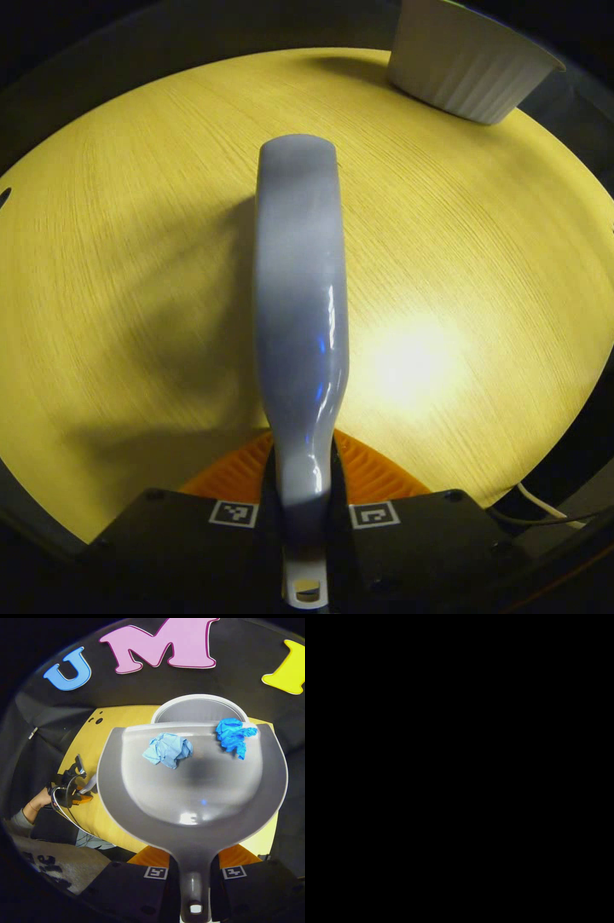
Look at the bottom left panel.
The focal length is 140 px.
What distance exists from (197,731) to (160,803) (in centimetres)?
11.6

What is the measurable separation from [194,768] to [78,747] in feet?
2.725

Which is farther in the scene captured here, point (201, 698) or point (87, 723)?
point (87, 723)

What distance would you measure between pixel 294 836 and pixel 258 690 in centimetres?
72.2

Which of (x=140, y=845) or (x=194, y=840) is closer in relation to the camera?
(x=194, y=840)

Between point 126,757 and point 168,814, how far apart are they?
0.106m

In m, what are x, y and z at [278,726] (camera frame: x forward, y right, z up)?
(0.397, 0.569, 0.253)

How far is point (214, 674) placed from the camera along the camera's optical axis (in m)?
0.309

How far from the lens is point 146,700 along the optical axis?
0.623 m

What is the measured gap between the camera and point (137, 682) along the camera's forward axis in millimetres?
467

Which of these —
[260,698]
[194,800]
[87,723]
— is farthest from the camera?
[87,723]

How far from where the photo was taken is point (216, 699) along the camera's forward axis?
11.88 inches

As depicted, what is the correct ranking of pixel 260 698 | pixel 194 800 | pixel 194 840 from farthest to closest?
pixel 260 698 → pixel 194 800 → pixel 194 840

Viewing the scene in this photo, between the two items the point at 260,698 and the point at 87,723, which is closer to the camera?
the point at 260,698

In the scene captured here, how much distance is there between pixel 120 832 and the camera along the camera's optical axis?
0.487 m

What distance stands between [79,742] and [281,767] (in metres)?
0.956

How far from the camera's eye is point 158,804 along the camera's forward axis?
160 millimetres

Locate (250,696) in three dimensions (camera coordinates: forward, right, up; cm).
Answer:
(32.9, 33.2, 32.5)

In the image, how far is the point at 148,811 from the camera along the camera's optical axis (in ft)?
0.520

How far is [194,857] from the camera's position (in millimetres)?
82

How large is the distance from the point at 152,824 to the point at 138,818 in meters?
0.018

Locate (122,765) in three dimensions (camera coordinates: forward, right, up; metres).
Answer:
(0.190, -0.043, 0.009)

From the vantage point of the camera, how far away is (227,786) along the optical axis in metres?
0.142
